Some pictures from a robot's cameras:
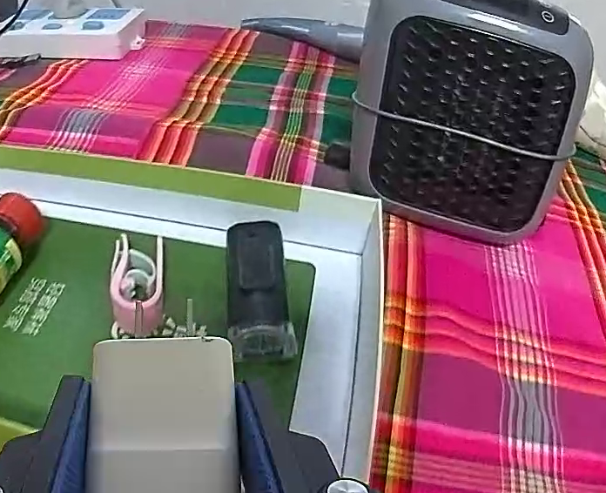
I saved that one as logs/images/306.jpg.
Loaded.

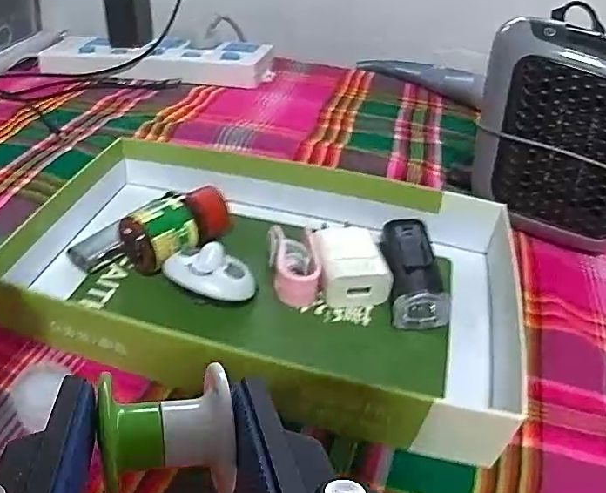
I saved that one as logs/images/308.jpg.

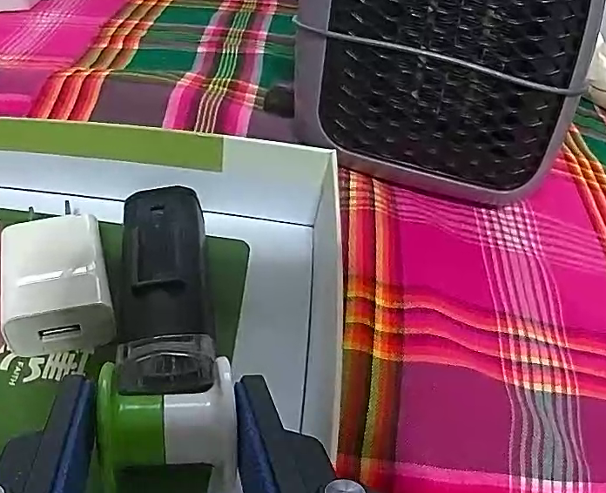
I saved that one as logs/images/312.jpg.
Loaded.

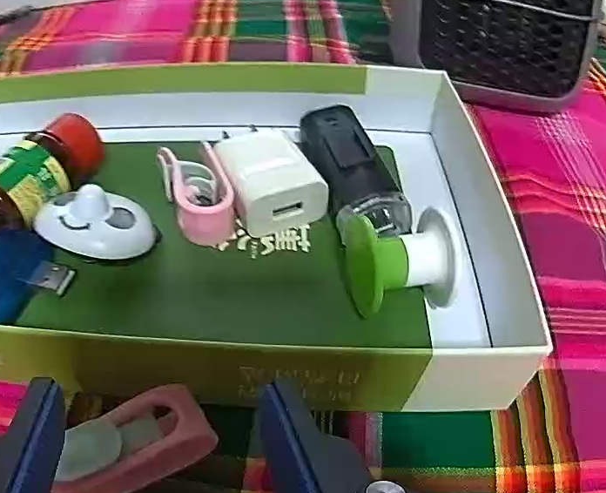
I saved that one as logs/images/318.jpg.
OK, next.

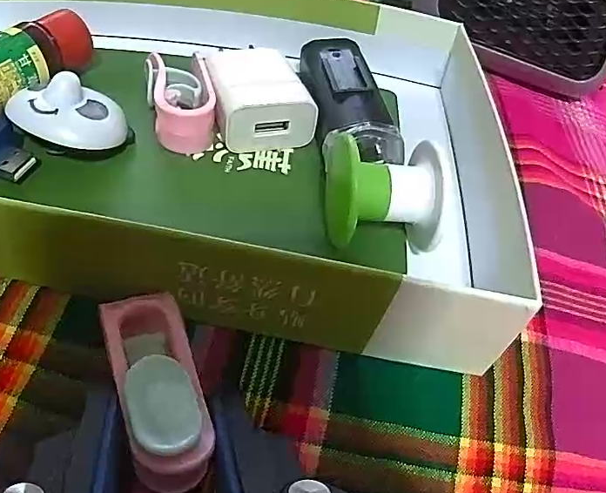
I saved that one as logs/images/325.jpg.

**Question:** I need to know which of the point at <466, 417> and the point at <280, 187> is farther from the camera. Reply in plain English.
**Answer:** Between the point at <466, 417> and the point at <280, 187>, the more distant from the lens is the point at <280, 187>.

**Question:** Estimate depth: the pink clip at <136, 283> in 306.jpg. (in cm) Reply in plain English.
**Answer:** The estimated depth of the pink clip at <136, 283> in 306.jpg from the camera is 21.7 centimetres.

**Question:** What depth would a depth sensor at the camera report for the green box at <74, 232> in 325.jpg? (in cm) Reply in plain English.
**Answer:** Relative to the camera, the green box at <74, 232> in 325.jpg sits at a depth of 11.7 centimetres.

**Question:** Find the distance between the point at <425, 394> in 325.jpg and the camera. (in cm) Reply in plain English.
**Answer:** The depth at the point at <425, 394> in 325.jpg is 13.9 centimetres.

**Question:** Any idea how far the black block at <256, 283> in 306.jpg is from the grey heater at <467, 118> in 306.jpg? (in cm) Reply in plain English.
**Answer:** The black block at <256, 283> in 306.jpg and the grey heater at <467, 118> in 306.jpg sit about 12.9 centimetres from each other.

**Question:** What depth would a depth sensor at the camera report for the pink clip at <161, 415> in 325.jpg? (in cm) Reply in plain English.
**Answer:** The picture puts the pink clip at <161, 415> in 325.jpg at a depth of 10.0 centimetres.

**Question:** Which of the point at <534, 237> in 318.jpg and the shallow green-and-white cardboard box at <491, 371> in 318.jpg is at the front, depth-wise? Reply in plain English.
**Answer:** When the point at <534, 237> in 318.jpg and the shallow green-and-white cardboard box at <491, 371> in 318.jpg are compared by distance to the camera, the closer is the shallow green-and-white cardboard box at <491, 371> in 318.jpg.

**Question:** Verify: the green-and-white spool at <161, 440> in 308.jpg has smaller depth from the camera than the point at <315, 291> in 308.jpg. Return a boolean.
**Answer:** true

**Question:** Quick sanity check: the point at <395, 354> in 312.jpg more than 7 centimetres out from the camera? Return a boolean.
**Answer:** true

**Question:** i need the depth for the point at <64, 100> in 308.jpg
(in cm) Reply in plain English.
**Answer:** The point at <64, 100> in 308.jpg is at a depth of 46.6 centimetres.

